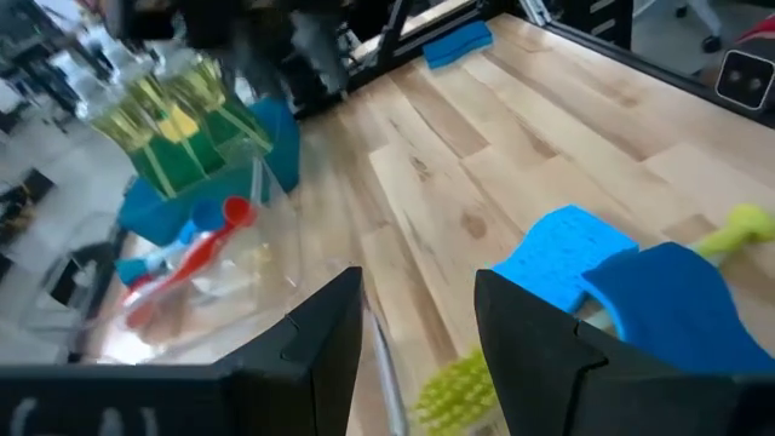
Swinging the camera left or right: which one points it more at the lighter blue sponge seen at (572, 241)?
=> right
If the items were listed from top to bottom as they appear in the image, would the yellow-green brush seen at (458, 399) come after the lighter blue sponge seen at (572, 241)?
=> yes
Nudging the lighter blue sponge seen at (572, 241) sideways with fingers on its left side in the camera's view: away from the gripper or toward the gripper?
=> away from the gripper
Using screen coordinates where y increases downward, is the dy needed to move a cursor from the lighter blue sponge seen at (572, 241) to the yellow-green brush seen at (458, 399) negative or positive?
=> positive
